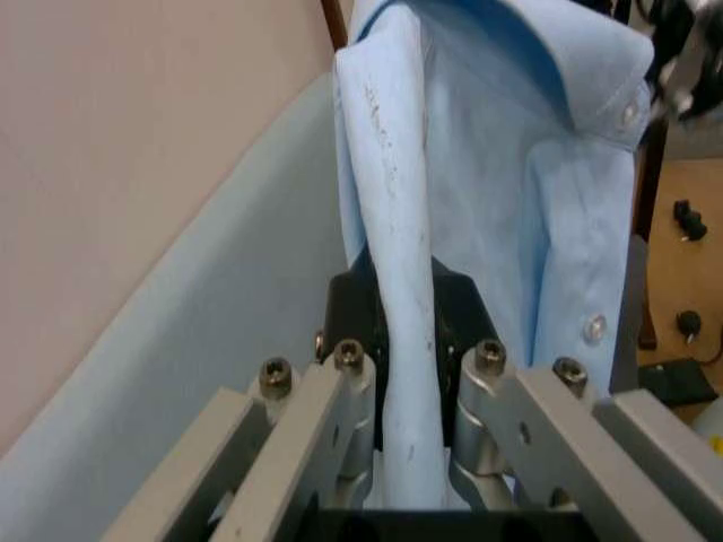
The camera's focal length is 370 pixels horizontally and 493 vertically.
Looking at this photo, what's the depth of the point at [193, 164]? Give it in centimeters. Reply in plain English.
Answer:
The distance between the lens and the point at [193, 164] is 65.8 cm.
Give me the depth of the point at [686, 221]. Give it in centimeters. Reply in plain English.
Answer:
Seen from the camera, the point at [686, 221] lies at a depth of 114.6 cm.
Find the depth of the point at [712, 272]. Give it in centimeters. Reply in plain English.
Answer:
In camera coordinates, the point at [712, 272] has a depth of 106.7 cm.
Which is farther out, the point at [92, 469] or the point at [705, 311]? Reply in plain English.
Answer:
Between the point at [92, 469] and the point at [705, 311], the object deeper in the scene is the point at [705, 311].
